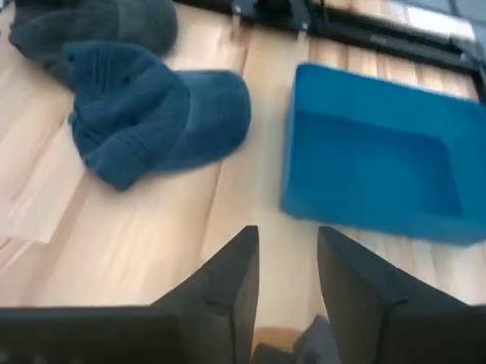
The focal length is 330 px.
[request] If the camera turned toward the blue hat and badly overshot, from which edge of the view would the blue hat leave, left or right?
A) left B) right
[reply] B
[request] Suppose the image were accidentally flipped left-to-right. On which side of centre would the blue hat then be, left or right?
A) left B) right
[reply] B
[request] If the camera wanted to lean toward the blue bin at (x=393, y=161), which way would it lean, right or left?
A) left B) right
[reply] B
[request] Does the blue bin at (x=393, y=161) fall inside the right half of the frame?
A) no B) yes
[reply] B
